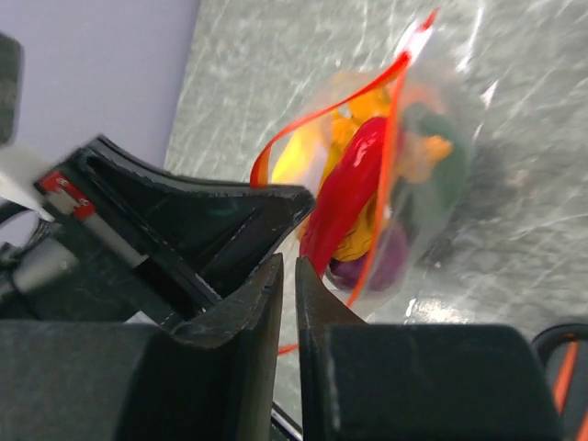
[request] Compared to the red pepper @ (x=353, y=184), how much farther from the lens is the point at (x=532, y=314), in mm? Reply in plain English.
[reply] Approximately 79 mm.
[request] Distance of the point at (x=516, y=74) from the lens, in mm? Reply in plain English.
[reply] The depth is 307 mm.
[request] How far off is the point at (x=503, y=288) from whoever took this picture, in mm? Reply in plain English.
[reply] Roughly 308 mm.
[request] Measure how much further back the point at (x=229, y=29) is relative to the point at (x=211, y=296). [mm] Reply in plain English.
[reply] by 373 mm
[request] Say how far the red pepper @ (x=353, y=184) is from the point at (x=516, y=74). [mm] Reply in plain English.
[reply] 208 mm or so.
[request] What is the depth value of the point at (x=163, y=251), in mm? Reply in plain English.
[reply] It's about 166 mm away.
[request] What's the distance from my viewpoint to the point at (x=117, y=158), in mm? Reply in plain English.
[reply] Around 157 mm.
